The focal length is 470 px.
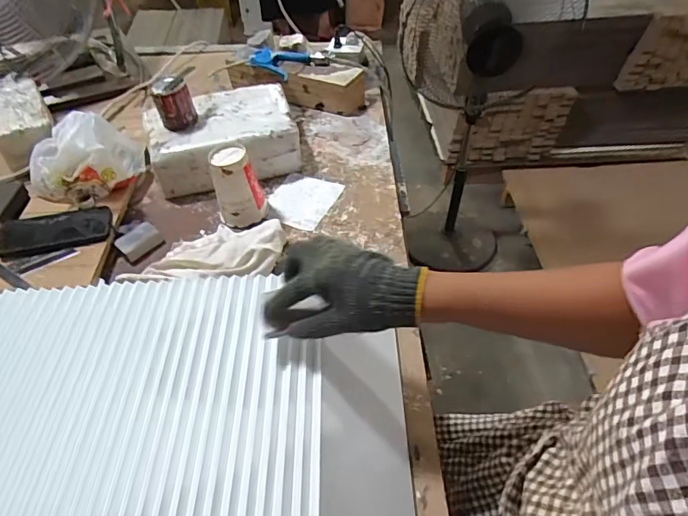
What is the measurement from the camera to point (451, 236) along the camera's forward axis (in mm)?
1788

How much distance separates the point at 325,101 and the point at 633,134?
1559mm

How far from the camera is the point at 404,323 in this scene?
0.430 meters

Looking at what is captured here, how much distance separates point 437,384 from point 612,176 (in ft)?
3.867

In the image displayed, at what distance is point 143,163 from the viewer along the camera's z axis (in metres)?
0.897

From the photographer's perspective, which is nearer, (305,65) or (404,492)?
(404,492)

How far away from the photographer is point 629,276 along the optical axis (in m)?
0.384

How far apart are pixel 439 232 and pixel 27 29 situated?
1357 mm

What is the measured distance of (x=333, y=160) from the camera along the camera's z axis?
2.953ft

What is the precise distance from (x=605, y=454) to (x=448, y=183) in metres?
1.726

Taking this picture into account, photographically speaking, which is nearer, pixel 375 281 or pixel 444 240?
pixel 375 281

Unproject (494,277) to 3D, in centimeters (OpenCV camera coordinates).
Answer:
(14.2, 1.9, 44.2)

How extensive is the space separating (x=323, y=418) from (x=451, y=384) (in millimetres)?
1071

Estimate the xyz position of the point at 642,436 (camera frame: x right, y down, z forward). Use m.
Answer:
(0.136, 0.082, 0.214)

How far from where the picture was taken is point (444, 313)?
16.96 inches

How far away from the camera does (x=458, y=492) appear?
53.7 cm

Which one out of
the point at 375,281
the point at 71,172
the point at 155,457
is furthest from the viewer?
the point at 71,172

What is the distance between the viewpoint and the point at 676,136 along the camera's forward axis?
1.971 meters

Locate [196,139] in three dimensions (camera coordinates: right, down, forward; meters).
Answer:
(-0.266, -0.212, 0.836)

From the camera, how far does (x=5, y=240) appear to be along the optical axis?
2.426ft

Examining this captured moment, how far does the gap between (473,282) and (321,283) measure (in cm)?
14.2

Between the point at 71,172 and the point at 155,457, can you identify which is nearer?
the point at 155,457

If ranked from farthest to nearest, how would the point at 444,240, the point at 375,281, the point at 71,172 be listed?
the point at 444,240 > the point at 71,172 > the point at 375,281
